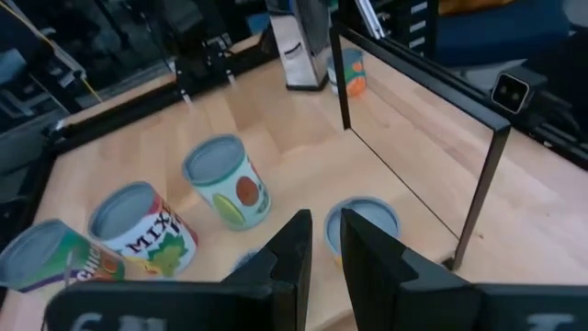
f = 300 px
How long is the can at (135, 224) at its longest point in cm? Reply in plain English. around 10.1 cm
